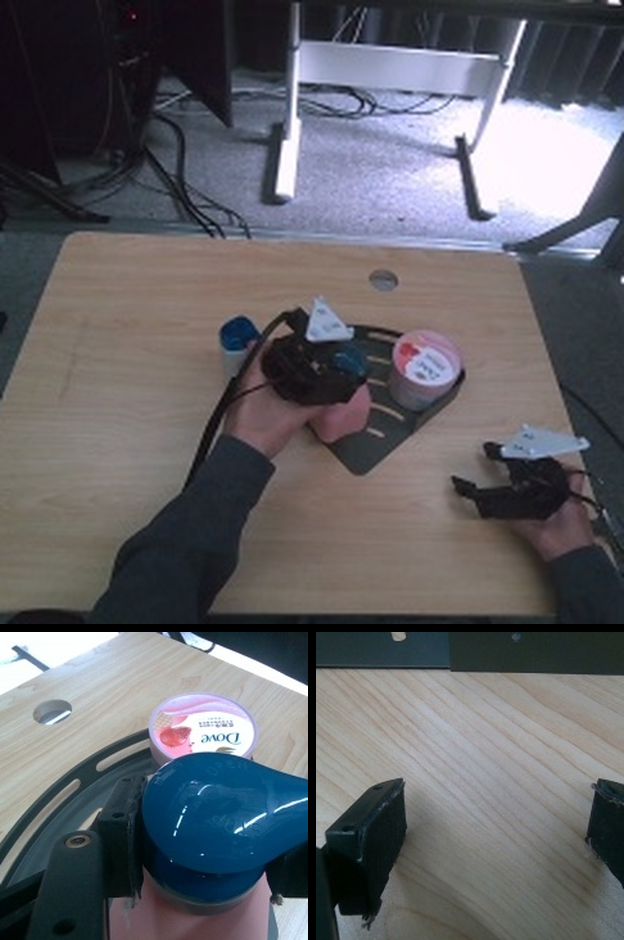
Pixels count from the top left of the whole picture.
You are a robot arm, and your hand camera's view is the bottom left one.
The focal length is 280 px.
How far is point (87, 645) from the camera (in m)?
1.590
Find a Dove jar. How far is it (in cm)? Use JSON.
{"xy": [203, 731], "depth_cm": 24.3}
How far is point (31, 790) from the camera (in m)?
0.290
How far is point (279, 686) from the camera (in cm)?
40.5
